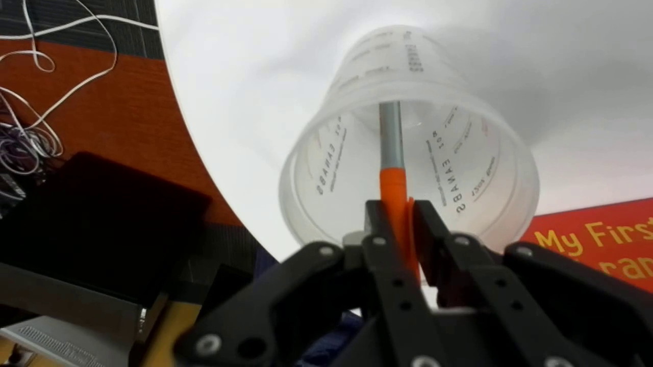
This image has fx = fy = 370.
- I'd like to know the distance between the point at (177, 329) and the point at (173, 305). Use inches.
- approximately 4.4 inches
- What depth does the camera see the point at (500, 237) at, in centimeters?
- approximately 15.3 centimeters
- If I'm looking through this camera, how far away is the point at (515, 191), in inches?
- approximately 5.9 inches
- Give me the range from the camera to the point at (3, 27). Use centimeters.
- approximately 97.0 centimeters
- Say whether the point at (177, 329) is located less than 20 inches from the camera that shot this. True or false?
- false
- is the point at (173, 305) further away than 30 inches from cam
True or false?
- true
